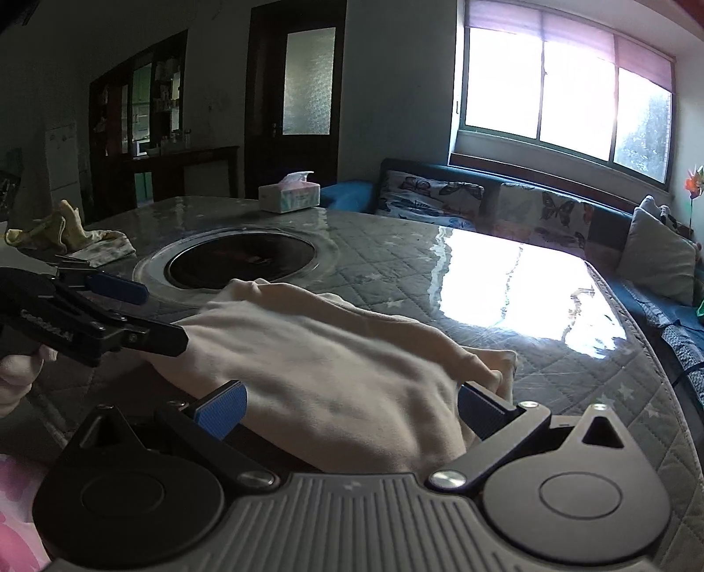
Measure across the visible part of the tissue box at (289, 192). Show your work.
Real span: about 14.6 cm
Edge pixels: (258, 199), (320, 186)
Span in the image = sqrt((320 - 258)^2 + (199 - 186)^2) = 63 px
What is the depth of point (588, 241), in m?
1.529
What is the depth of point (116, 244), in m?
0.477
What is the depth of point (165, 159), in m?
2.163
